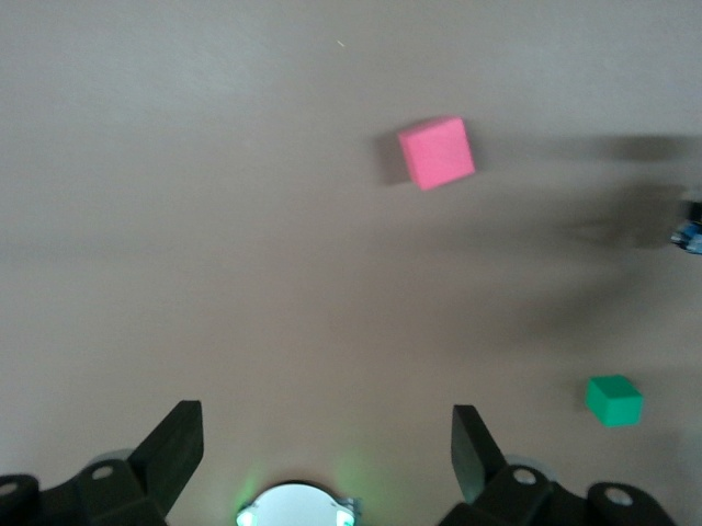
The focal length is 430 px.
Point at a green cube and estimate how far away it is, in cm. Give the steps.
Pixel: (614, 400)
Edge pixels: (614, 375), (614, 426)
Apparent size = 426 − 375 = 51 px
Actual size ≈ 7.3 cm
Distance = focal length × actual size / apparent size = 430 × 7.3 / 51 = 61.5 cm
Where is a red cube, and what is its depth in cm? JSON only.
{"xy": [438, 152], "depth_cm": 44.8}
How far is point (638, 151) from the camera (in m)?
0.512
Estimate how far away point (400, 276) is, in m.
0.562
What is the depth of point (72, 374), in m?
0.598
